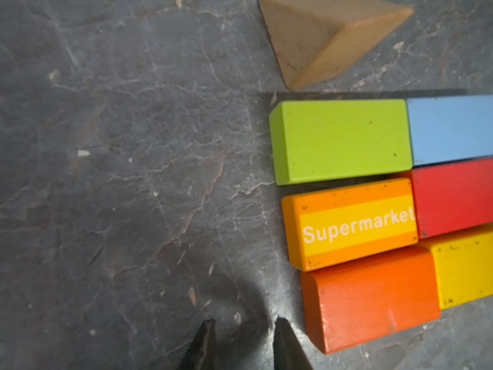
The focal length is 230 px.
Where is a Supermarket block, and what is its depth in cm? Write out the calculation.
Position in the image: (347, 224)
Edge pixels: (344, 187), (356, 258)
Span in pixels = √((356 − 344)² + (258 − 187)²) = 72 px
True span ≈ 2.8 cm
Distance = focal length × true span / span in pixels = 230 × 2.8 / 72 = 8.9 cm
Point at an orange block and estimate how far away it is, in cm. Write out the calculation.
Position in the image: (373, 296)
Edge pixels: (305, 315), (436, 284)
Span in pixels = √((436 − 305)² + (315 − 284)²) = 135 px
True span ≈ 6.2 cm
Distance = focal length × true span / span in pixels = 230 × 6.2 / 135 = 10.6 cm
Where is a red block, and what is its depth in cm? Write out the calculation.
Position in the image: (461, 193)
Edge pixels: (450, 164), (465, 228)
Span in pixels = √((465 − 450)² + (228 − 164)²) = 66 px
True span ≈ 3.0 cm
Distance = focal length × true span / span in pixels = 230 × 3.0 / 66 = 10.5 cm
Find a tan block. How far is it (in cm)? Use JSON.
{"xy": [321, 32], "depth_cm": 7.9}
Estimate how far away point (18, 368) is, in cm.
8.2
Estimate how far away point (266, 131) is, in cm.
10.5
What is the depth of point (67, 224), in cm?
8.6
